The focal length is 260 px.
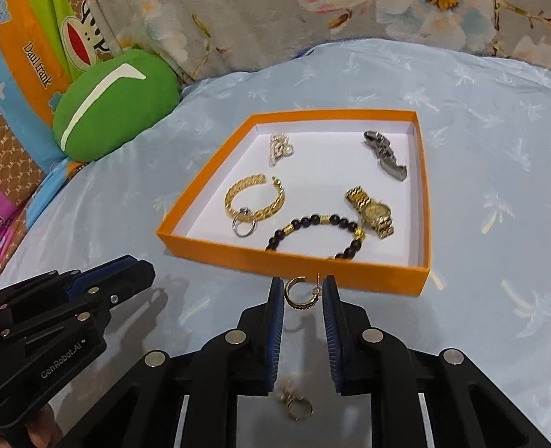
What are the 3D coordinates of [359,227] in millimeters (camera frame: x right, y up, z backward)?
(63, -3, -191)

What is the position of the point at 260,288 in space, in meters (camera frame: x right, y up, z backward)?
(-0.011, -0.046, -0.187)

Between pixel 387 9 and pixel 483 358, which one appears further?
pixel 387 9

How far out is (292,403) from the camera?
0.126m

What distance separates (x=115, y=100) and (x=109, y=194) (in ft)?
0.954

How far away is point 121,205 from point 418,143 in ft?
1.234

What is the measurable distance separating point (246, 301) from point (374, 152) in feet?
0.640

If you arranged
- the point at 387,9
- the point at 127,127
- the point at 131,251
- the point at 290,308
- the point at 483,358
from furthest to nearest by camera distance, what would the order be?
the point at 127,127
the point at 387,9
the point at 131,251
the point at 290,308
the point at 483,358

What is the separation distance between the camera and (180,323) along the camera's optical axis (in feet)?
0.597

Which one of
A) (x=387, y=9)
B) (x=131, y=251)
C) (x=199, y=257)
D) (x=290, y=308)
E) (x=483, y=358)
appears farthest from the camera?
(x=387, y=9)

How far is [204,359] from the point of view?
69 mm

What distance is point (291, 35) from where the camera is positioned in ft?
1.421

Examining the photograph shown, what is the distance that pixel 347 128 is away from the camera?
0.962ft

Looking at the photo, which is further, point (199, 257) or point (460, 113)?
point (460, 113)

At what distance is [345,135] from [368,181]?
0.290ft

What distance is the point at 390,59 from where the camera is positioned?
0.342 m

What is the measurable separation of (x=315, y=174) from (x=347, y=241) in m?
0.091

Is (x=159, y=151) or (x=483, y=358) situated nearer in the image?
(x=483, y=358)

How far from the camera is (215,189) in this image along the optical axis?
0.917 ft

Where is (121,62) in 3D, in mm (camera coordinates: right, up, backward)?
(-415, 412, -512)

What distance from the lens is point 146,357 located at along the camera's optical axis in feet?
0.222

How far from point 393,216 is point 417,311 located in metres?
0.082

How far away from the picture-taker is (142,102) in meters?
0.515
